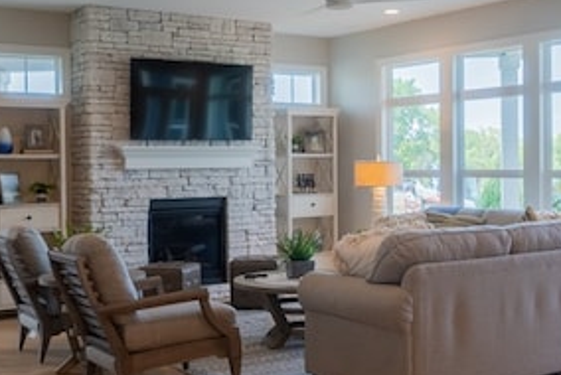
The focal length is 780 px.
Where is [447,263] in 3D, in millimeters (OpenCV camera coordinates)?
(892, 404, 4112)

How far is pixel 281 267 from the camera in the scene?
632cm

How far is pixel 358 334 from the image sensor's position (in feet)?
14.0

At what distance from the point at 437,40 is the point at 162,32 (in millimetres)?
2755

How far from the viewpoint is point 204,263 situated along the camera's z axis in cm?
804

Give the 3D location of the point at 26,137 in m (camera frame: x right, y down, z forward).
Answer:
(-2.38, -0.48, 7.45)

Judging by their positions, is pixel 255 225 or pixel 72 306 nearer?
pixel 72 306

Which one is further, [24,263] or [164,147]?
[164,147]

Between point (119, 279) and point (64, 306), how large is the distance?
614 mm

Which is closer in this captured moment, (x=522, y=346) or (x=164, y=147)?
(x=522, y=346)

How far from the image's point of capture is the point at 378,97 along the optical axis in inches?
341

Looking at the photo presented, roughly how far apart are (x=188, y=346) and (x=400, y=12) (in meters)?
4.53

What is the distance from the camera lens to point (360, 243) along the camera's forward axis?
14.4 feet

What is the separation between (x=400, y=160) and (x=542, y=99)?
2.01 metres

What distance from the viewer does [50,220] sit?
7.31 metres

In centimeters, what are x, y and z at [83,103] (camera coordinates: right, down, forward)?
(-183, -79, 737)

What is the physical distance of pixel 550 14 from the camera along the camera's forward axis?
6.70 metres

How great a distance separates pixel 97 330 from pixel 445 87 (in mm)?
4666

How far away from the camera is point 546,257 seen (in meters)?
4.53

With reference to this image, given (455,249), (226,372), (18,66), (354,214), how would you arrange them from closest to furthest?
(455,249)
(226,372)
(18,66)
(354,214)

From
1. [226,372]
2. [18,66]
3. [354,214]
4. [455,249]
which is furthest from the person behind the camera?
[354,214]

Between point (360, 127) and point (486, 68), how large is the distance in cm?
191

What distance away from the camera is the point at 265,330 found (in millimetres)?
6155
